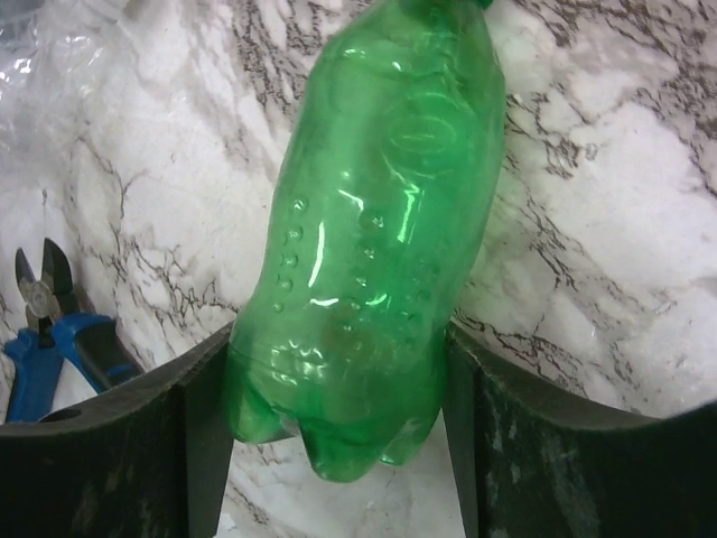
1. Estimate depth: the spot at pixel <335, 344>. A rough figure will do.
0.10 m
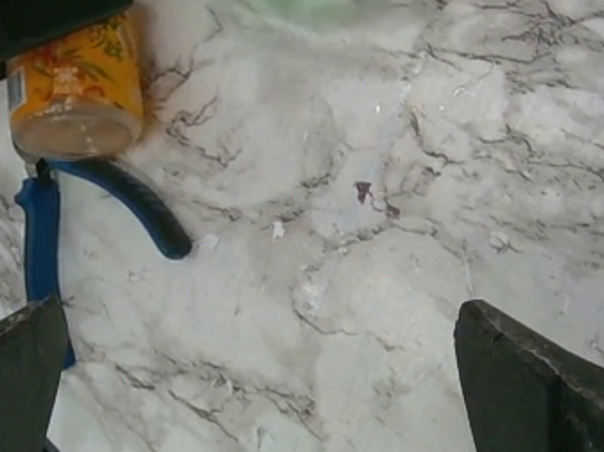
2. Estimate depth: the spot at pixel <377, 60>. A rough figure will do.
0.30 m
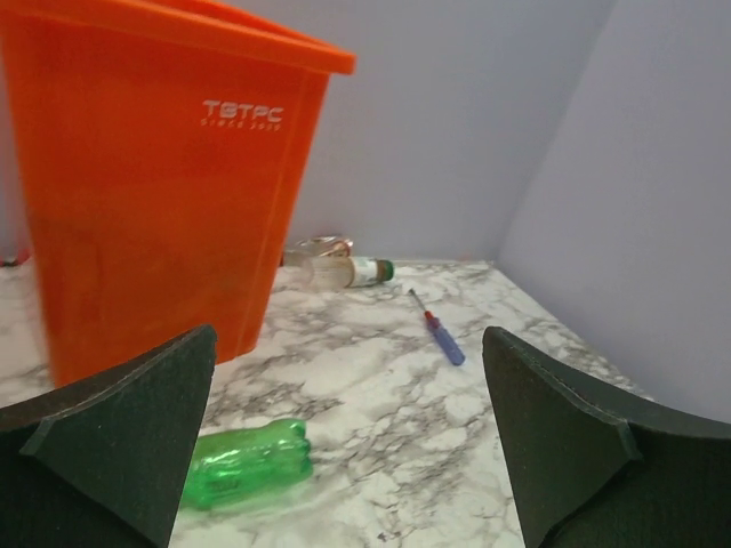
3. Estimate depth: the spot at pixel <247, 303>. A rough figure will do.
0.53 m
